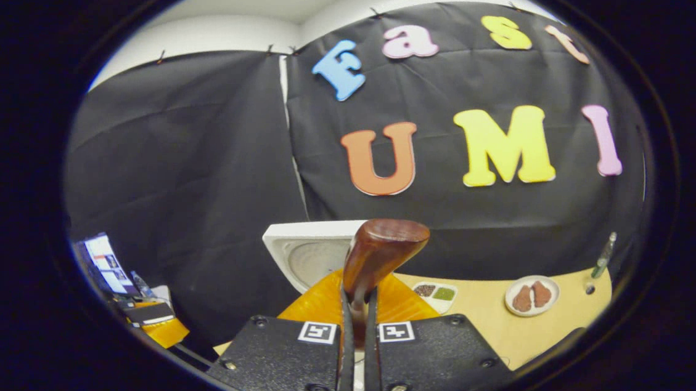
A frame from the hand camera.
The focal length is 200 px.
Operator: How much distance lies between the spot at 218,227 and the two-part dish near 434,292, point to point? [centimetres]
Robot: 100 cm.
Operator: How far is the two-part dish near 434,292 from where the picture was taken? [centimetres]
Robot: 56 cm.
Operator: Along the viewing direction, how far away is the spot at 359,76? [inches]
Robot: 29 in.
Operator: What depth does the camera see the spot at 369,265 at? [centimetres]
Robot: 8 cm.
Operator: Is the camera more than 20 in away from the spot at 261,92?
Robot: Yes.
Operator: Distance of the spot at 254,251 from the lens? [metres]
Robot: 0.94 m.
